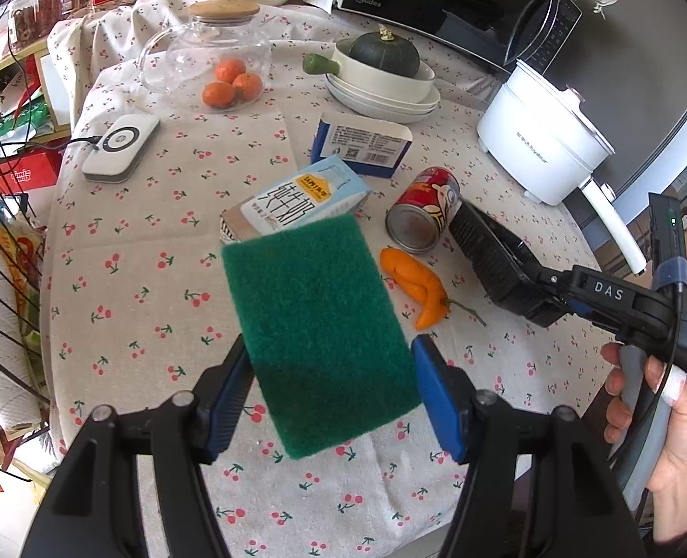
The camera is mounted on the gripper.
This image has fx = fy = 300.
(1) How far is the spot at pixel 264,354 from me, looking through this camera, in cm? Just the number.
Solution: 10.1
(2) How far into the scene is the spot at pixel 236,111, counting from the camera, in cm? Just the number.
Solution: 29.1
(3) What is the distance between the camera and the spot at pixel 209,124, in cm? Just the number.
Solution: 26.8
